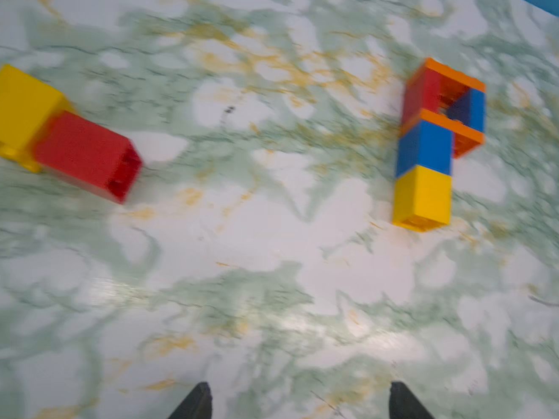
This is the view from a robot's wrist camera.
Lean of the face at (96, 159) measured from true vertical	84 deg
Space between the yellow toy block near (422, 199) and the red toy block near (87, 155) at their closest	19.2 cm
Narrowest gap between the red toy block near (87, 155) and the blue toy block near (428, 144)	19.9 cm
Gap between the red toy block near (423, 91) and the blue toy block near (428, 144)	1.2 cm
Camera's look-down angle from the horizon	69 deg
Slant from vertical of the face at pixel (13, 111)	88 deg
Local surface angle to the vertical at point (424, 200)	86 deg
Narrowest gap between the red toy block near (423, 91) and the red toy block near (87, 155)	21.7 cm
